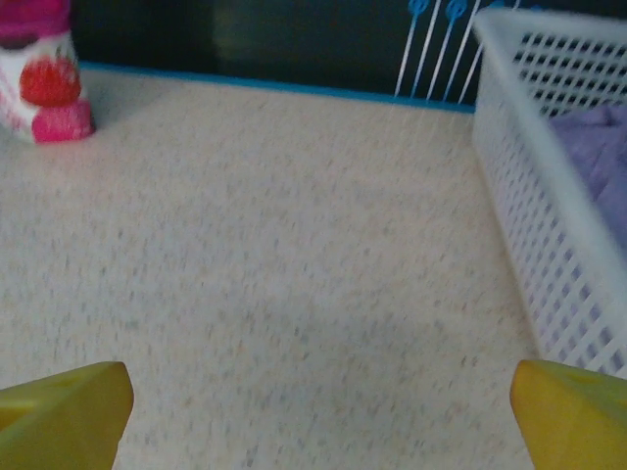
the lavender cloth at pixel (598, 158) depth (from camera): 31.3 cm
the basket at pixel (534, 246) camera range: 22.1 cm
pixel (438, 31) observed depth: 38.3 cm
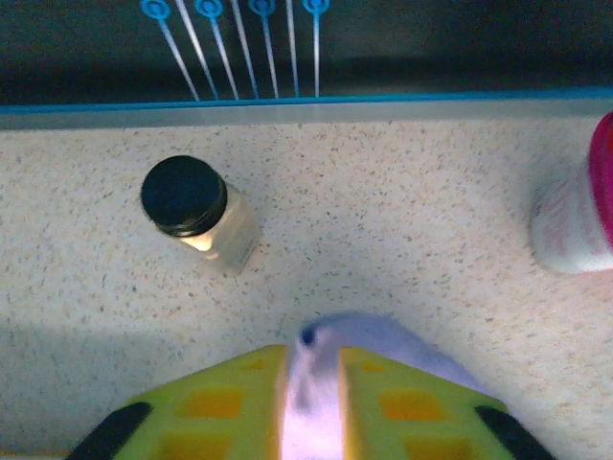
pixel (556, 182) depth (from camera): 29.6 cm
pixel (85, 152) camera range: 31.8 cm
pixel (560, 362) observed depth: 25.6 cm
